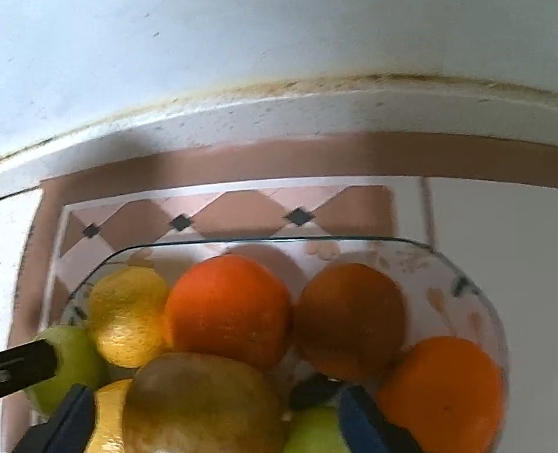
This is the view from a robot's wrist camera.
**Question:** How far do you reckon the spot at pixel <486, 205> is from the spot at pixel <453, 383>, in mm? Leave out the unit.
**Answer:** 131

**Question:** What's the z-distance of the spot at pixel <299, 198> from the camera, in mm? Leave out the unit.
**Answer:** 232

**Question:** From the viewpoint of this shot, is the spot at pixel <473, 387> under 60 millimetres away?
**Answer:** nope

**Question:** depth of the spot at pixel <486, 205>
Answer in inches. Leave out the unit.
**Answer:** 8.1

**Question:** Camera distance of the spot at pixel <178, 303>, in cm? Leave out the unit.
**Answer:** 15.4

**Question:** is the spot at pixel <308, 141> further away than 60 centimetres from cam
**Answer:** nope

